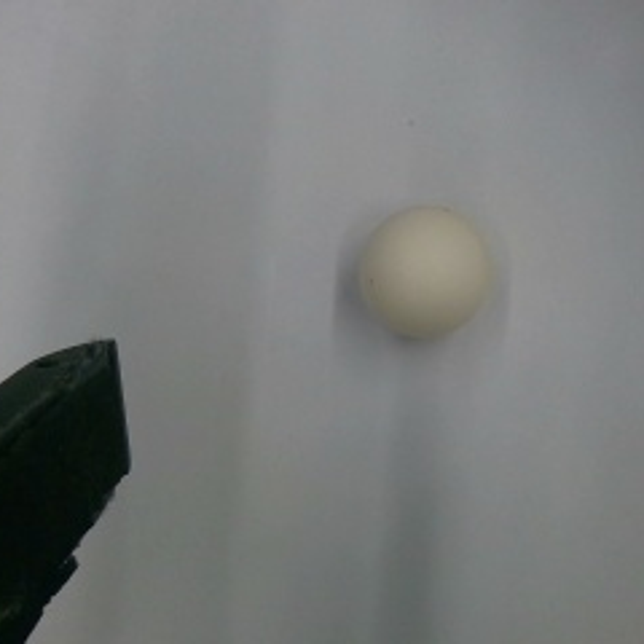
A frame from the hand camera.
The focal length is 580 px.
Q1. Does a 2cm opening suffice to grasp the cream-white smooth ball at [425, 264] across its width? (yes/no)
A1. no

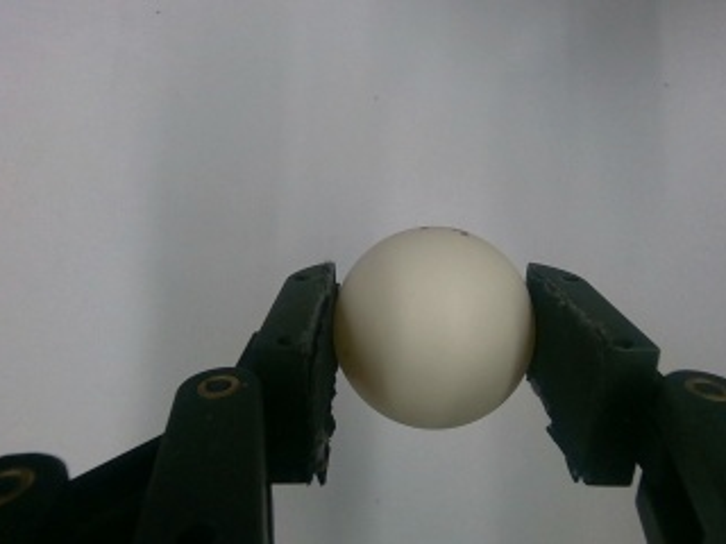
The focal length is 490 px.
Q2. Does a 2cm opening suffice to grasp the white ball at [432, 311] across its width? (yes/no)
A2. no

